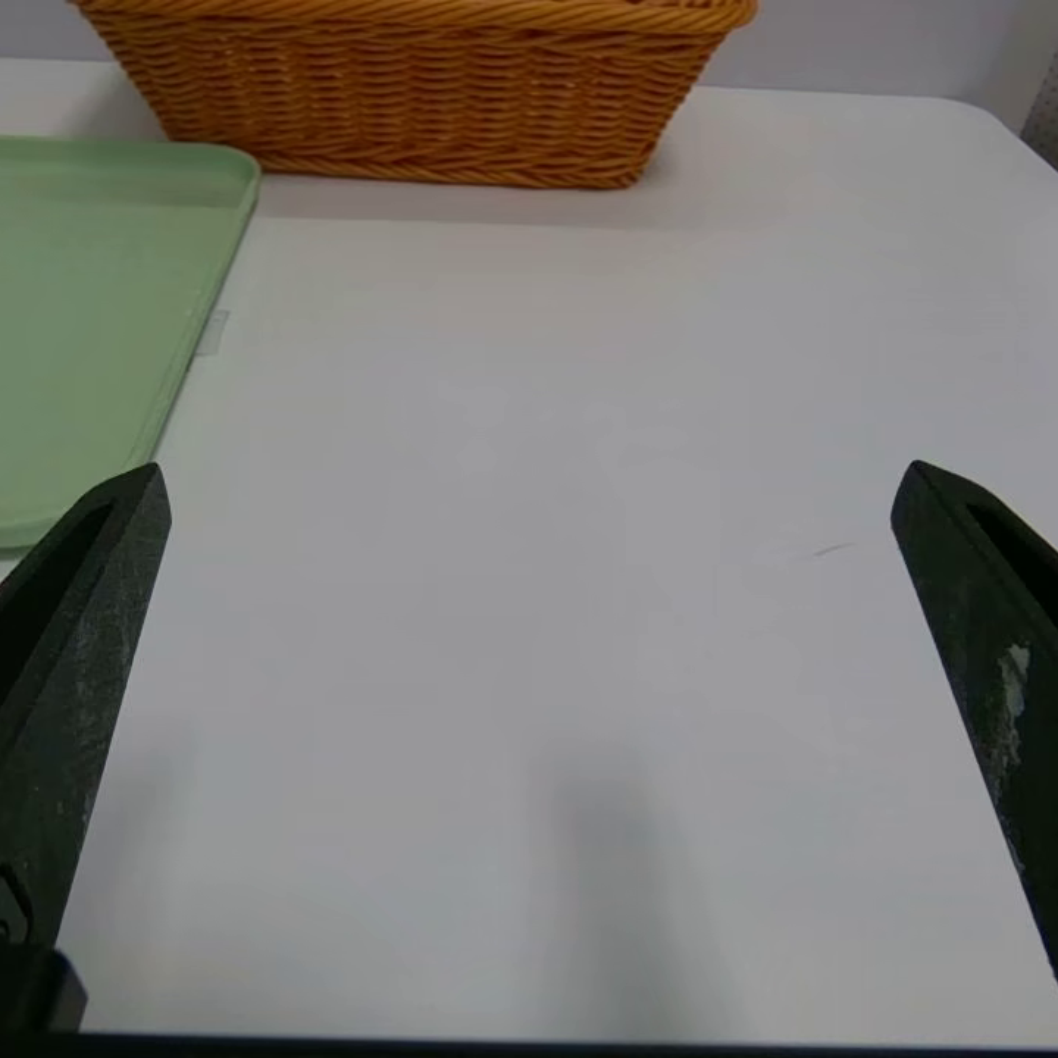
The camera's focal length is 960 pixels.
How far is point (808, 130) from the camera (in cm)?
52.9
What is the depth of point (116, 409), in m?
0.309
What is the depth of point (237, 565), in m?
0.261
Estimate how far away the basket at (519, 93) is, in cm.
42.7
